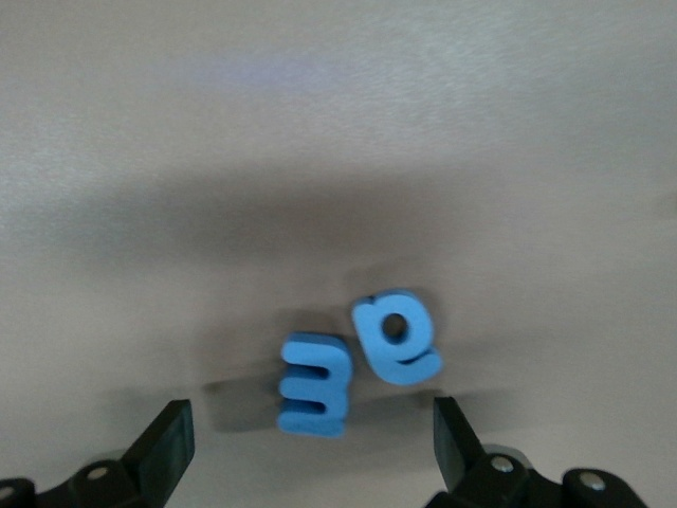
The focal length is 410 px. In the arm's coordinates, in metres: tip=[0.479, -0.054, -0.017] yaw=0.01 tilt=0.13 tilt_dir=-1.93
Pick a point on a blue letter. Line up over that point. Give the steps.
Blue letter: pixel (405, 359)
Going straight down, the gripper lands at: (314, 404)
Gap right in the image ≈ 0.033 m
Gap up in the image ≈ 0.032 m
Image right, in the arm's axes = (cos(yaw), sin(yaw)) = (cos(0.01), sin(0.01)) = (1.000, 0.010)
Image up, in the arm's axes = (-sin(yaw), cos(yaw)) = (-0.010, 1.000)
Move = gap right × image right + gap up × image up = 0.033 × (1.000, 0.010) + 0.032 × (-0.010, 1.000) = (0.033, 0.032) m
Goal = tip + move = (0.479, -0.054) + (0.033, 0.032) = (0.512, -0.022) m
Length of the move = √(0.033² + 0.032²) = 0.046 m
Lined up before the move (within 0.02 m)? 0.046 ≥ 0.02, so no
